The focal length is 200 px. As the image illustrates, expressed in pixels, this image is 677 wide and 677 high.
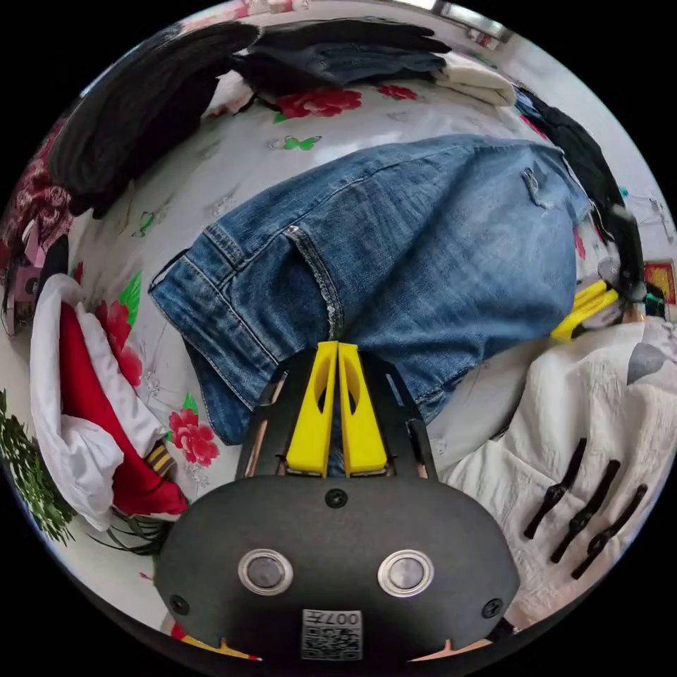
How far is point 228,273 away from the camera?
0.141 metres

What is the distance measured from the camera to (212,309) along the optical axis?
0.143m

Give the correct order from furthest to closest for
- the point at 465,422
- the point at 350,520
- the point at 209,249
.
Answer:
the point at 465,422 → the point at 209,249 → the point at 350,520

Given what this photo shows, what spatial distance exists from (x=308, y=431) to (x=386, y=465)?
3.2 centimetres

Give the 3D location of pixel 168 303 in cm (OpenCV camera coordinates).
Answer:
(-14.2, -3.4, 12.5)

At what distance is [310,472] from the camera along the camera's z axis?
0.060 metres

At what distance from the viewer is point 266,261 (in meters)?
0.151

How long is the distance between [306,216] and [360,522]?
0.626 ft

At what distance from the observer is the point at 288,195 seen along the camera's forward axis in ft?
0.477

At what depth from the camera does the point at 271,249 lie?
5.85 inches

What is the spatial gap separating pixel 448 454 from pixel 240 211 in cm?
33.1

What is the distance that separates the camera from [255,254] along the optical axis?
0.146 m

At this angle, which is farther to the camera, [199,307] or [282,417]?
[199,307]

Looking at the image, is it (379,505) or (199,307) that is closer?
(379,505)

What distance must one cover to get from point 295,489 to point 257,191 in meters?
0.258

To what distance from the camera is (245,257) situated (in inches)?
5.65

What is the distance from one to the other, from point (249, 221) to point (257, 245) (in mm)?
25

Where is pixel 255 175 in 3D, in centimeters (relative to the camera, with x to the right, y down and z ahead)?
(-10.0, -19.8, 16.8)

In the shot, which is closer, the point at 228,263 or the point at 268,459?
the point at 268,459

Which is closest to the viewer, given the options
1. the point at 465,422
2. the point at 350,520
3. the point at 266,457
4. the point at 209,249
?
the point at 350,520

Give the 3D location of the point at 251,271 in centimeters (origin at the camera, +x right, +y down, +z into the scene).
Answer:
(-7.4, -6.1, 14.8)

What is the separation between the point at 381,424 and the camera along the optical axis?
0.245ft

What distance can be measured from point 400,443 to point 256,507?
0.053 metres
